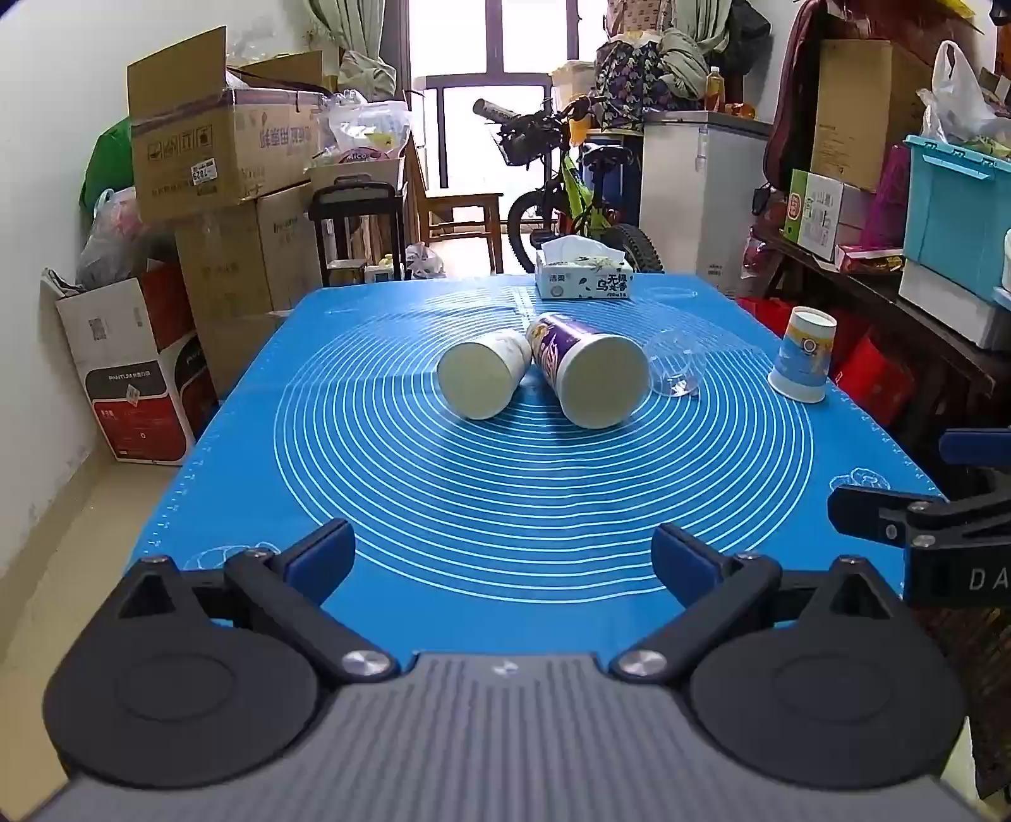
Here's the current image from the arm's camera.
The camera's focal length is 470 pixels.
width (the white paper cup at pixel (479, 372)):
3.3 inches
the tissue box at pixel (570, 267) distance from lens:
25.3 inches
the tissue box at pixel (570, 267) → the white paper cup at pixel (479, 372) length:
12.8 inches
